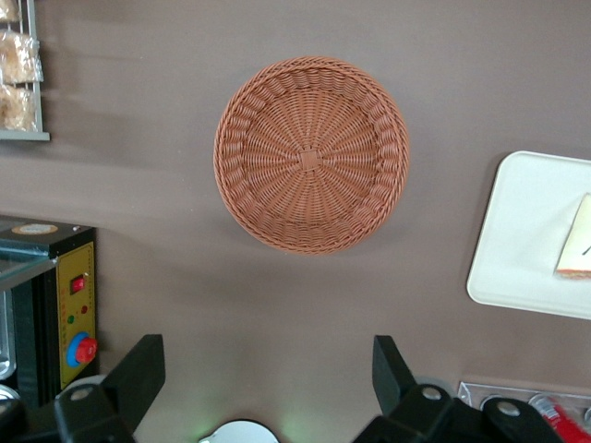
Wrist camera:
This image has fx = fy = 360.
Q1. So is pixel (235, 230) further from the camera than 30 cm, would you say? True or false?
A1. True.

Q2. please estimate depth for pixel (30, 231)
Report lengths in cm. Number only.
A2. 56.6

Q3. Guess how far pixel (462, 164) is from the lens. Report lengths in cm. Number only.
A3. 58.2

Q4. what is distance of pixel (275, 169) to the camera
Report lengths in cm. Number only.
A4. 58.5

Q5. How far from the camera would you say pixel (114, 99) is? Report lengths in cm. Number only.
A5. 58.2

